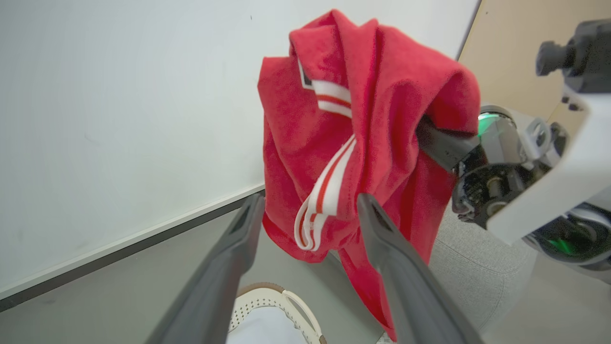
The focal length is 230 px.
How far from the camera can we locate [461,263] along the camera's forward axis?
0.41 meters

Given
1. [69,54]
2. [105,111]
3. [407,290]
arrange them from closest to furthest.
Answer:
[407,290]
[69,54]
[105,111]

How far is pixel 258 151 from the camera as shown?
32.26 inches

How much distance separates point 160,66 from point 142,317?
1.994 ft

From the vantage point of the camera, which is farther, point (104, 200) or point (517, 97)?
point (517, 97)

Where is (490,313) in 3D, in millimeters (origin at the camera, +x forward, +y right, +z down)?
(393, 323, 230)

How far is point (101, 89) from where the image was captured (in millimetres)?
469

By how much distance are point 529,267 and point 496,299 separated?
0.327ft

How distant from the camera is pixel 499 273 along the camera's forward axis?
387 mm

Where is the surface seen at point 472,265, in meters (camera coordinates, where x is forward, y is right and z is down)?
(0.399, 0.290, 0.146)

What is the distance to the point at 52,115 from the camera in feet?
1.44

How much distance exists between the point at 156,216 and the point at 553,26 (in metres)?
1.94

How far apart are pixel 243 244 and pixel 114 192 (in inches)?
27.29

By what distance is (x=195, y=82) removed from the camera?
0.58 meters

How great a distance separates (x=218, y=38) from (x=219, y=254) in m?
0.64

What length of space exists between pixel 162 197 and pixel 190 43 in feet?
1.39

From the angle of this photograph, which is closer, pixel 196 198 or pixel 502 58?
pixel 196 198

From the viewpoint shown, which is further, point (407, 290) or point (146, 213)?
point (146, 213)

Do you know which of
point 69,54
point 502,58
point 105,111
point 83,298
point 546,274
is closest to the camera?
point 69,54

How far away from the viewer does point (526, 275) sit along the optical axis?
0.41m

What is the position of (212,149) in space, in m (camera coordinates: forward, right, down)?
(0.706, -0.284, -0.099)

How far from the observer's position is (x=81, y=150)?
500 millimetres

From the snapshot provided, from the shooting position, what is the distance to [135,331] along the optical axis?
53.6 centimetres
